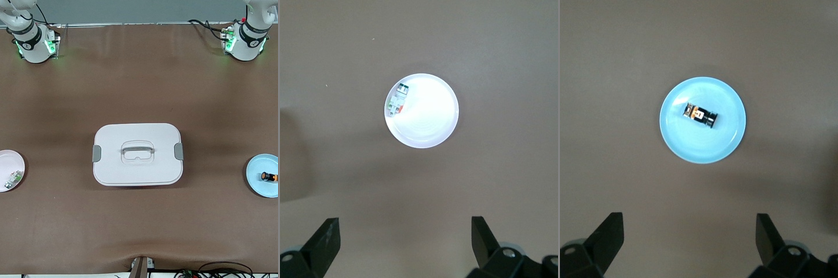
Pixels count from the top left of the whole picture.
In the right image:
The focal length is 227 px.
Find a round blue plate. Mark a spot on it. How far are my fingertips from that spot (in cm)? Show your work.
Where the fingertips would meet: at (689, 225), depth ≈ 16.4 cm
Round blue plate: at (703, 145), depth ≈ 50.4 cm
Forward = object depth - fingertip depth = 50.4 - 16.4 = 34.0 cm
Right of the fingertips ≈ 0.9 cm
Down from the fingertips ≈ -5.2 cm
Total distance = √(forward² + right² + down²) = √(34.0² + 0.9² + (-5.2)²) = 34.4 cm
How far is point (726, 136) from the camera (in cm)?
49.9
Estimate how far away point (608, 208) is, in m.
0.531
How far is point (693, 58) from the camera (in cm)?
49.1
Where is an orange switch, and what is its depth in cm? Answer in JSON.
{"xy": [700, 115], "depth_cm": 47.1}
